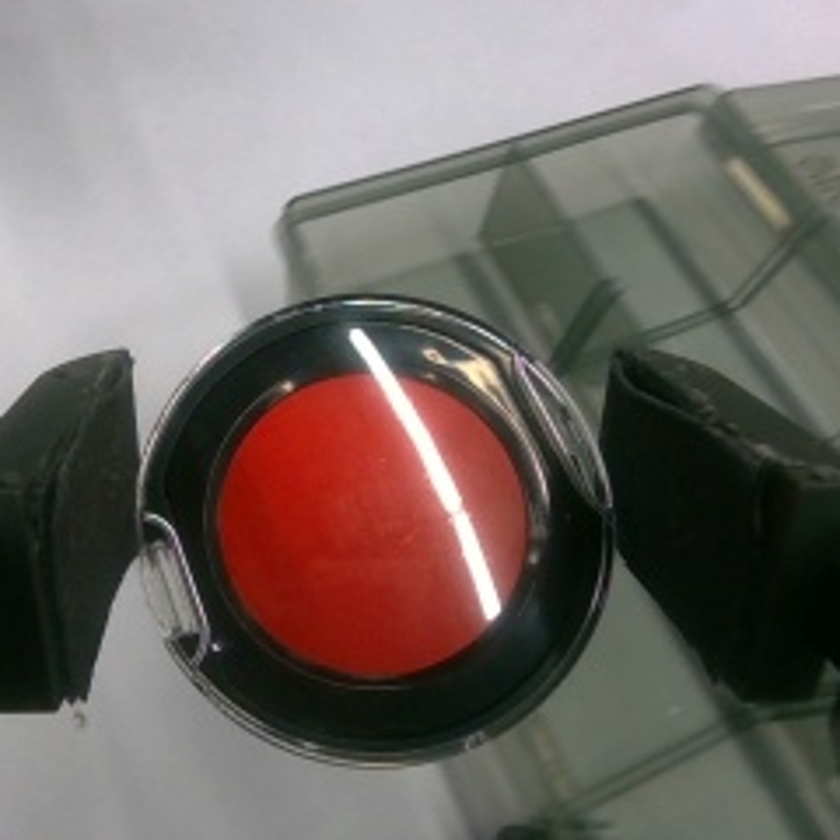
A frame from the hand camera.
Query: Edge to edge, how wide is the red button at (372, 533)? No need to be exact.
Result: 34 mm.
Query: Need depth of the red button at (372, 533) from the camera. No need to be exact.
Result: 85 mm.
